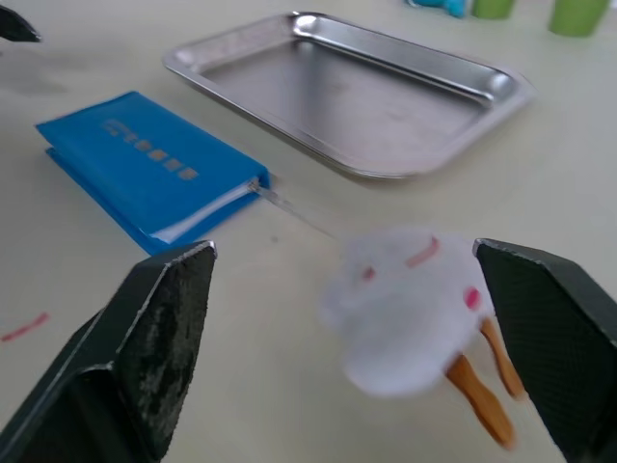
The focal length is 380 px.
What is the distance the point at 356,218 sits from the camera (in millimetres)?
233

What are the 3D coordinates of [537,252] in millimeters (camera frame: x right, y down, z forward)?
(51, 5, 83)

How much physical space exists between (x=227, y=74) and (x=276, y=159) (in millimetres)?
164

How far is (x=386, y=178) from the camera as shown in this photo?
26.0 centimetres

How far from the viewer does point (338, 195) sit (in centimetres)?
25.1

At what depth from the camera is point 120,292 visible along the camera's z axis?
0.067 m

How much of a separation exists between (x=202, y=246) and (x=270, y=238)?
13.4 cm

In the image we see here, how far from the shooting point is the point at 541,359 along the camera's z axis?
0.074 meters

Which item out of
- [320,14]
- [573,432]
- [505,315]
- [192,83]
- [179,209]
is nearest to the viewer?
[573,432]

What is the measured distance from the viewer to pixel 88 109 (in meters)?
0.291

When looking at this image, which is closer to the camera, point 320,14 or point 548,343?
point 548,343

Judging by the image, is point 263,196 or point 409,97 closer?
point 263,196

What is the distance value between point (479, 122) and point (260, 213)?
0.553ft

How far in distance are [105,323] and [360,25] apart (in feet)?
1.459

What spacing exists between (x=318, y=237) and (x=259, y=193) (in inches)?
1.92

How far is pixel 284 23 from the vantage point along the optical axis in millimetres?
445

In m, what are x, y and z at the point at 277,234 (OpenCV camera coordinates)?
(-0.019, 0.004, 0.232)

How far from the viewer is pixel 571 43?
461 mm

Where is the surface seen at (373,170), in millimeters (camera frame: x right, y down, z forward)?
(41, -37, 242)

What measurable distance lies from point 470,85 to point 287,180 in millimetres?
213

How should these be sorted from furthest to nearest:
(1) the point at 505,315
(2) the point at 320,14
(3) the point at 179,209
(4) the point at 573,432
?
1. (2) the point at 320,14
2. (3) the point at 179,209
3. (1) the point at 505,315
4. (4) the point at 573,432

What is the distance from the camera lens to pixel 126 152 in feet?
0.823

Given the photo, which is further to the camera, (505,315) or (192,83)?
(192,83)
